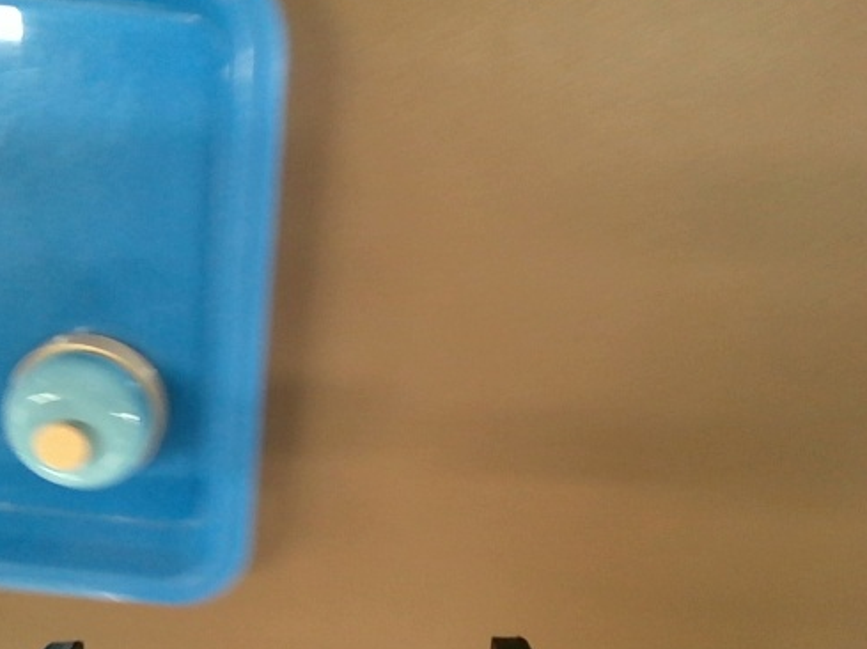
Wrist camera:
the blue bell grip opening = 0.06 m
